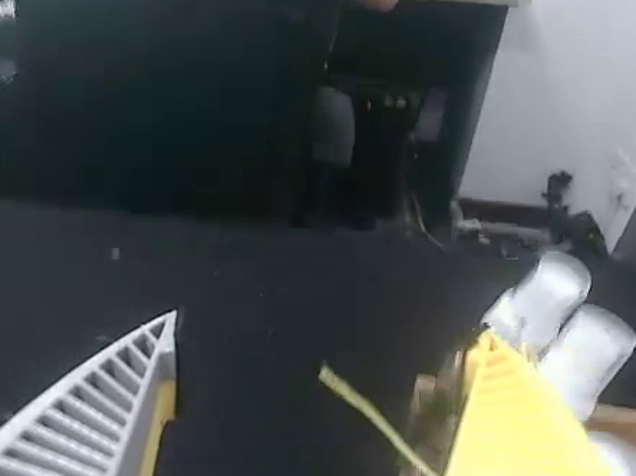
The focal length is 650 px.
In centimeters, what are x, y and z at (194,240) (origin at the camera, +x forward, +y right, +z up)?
(49.8, -9.5, -0.2)

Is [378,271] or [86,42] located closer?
[378,271]

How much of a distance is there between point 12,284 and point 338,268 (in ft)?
0.751

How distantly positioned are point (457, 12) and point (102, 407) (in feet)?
5.299

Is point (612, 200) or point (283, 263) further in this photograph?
point (612, 200)

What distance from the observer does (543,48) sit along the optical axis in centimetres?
162.1

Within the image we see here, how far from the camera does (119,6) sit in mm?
639

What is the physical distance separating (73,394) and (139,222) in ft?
1.386

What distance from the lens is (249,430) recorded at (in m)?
0.364

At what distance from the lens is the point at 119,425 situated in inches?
3.85

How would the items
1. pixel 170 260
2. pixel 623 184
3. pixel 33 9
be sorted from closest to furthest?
pixel 170 260 → pixel 33 9 → pixel 623 184

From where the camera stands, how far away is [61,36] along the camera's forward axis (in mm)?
658

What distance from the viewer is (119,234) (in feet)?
1.614

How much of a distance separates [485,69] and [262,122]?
1083 mm

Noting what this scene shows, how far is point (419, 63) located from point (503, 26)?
207mm

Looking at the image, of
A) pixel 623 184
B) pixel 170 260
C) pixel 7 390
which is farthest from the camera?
pixel 623 184

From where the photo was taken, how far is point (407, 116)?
65.14 inches

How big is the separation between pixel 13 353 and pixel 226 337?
12.9cm

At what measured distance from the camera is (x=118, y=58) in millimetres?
676

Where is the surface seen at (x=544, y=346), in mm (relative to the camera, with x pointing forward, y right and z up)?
(244, 80, -38)

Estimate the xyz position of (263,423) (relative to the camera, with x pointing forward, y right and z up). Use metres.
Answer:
(0.369, -0.031, -0.104)

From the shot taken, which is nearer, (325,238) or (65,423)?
(65,423)

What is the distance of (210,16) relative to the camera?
654mm
